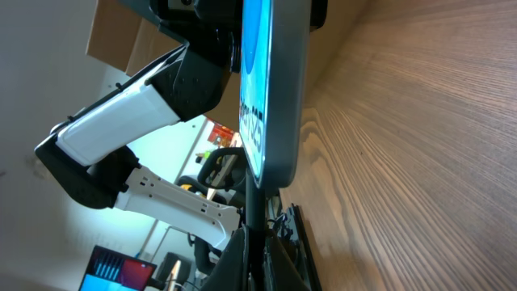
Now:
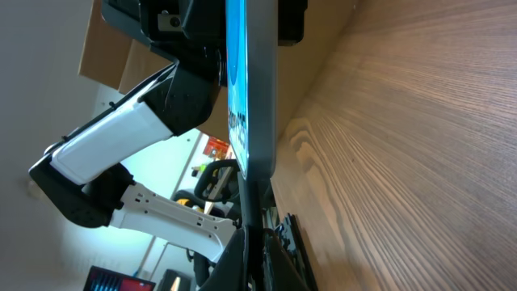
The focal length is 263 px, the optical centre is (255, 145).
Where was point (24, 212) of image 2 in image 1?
[31, 189]
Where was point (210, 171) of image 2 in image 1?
[214, 158]
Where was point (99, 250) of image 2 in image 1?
[103, 230]
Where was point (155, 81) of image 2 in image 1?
[163, 63]
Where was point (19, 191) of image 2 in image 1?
[26, 169]
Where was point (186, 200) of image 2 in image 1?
[189, 186]
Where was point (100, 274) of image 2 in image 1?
[103, 254]
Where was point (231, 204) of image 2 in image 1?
[233, 192]
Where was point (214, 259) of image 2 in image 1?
[216, 246]
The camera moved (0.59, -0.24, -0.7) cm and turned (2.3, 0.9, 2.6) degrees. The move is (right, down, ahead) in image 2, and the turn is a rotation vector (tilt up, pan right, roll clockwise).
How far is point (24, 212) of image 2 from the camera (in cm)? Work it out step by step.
Match in image 1: (31, 189)
Lens distortion: small
Corrected for the turn = (31, 189) rotated by (-2.3, -0.9, -2.6) degrees = (24, 211)
Parallax in y = 211 − 212 = -1 px, too small to triangulate
Depth ≈ 261.6 cm
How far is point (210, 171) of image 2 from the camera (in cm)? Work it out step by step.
Match in image 1: (214, 158)
Lens distortion: small
Corrected for the turn = (214, 158) rotated by (-2.3, -0.9, -2.6) degrees = (211, 171)
Parallax in x = 211 − 210 = 1 px, too small to triangulate
Depth ≈ 195.9 cm
